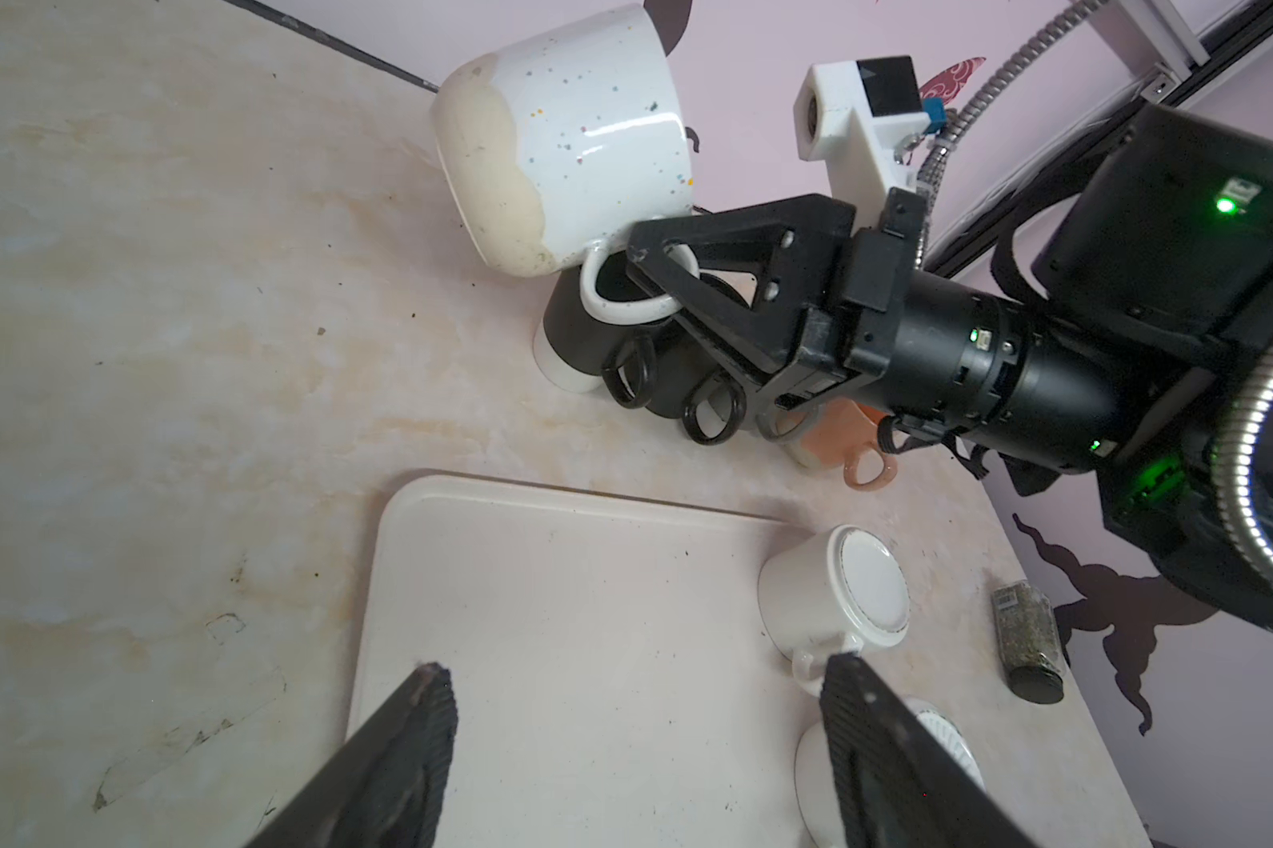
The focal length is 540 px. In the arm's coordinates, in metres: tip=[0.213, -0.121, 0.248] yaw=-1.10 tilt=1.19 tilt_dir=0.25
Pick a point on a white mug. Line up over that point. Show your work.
White mug: at (832, 594)
Going straight down, the gripper lands at: (390, 793)
Gap right in the picture ~ 0.253 m
Gap up in the picture ~ 0.106 m
Picture right, in the arm's axes = (cos(yaw), sin(yaw)) = (cos(-1.10), sin(-1.10)) = (0.454, -0.891)
Picture up, in the arm's axes = (-sin(yaw), cos(yaw)) = (0.891, 0.454)
Move = gap right * picture right + gap up * picture up = 0.253 * (0.454, -0.891) + 0.106 * (0.891, 0.454) = (0.209, -0.177) m
Target = tip + move = (0.213, -0.121) + (0.209, -0.177) = (0.422, -0.298) m
Length of the move = sqrt(0.209**2 + (-0.177)**2) = 0.274 m
Already lined up (within 0.02 m)? 0.274 >= 0.02, so no
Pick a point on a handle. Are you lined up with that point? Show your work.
Handle: at (806, 657)
Going straight down, the gripper lands at: (390, 793)
Gap right in the picture ~ 0.268 m
Gap up in the picture ~ 0.080 m
Picture right, in the arm's axes = (cos(yaw), sin(yaw)) = (cos(-1.10), sin(-1.10)) = (0.454, -0.891)
Picture up, in the arm's axes = (-sin(yaw), cos(yaw)) = (0.891, 0.454)
Move = gap right * picture right + gap up * picture up = 0.268 * (0.454, -0.891) + 0.080 * (0.891, 0.454) = (0.193, -0.202) m
Target = tip + move = (0.213, -0.121) + (0.193, -0.202) = (0.406, -0.323) m
Length of the move = sqrt(0.193**2 + (-0.202)**2) = 0.279 m
Lined up (within 0.02 m)? 0.279 >= 0.02, so no
